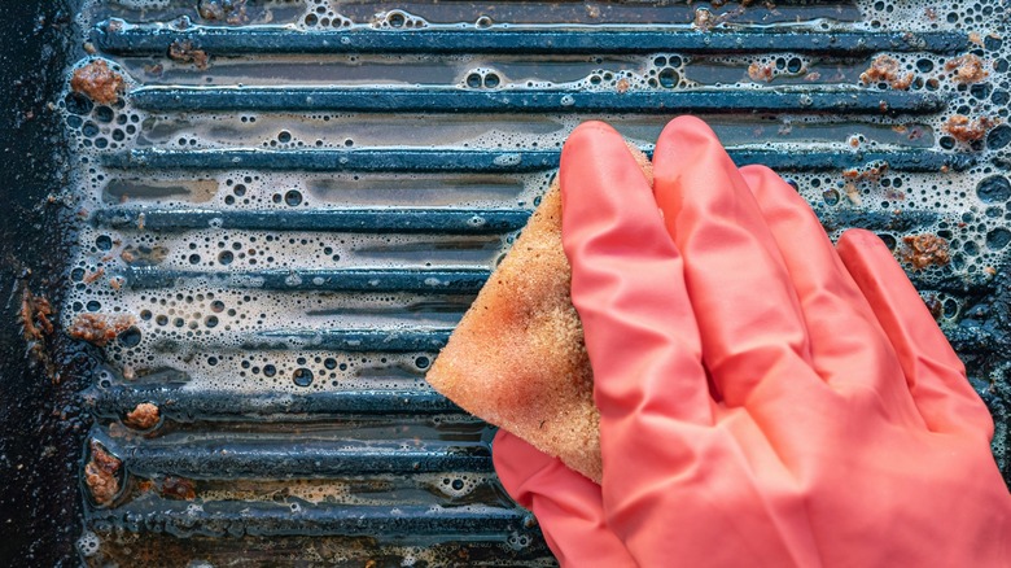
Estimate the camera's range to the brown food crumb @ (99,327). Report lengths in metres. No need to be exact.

Approximately 0.29 m

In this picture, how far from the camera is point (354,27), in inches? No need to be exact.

Approximately 12 in

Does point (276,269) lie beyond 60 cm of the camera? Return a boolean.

False

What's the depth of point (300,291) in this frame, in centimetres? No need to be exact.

Approximately 29 cm

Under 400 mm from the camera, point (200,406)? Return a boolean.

True

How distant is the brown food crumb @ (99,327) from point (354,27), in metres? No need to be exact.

Approximately 0.10 m

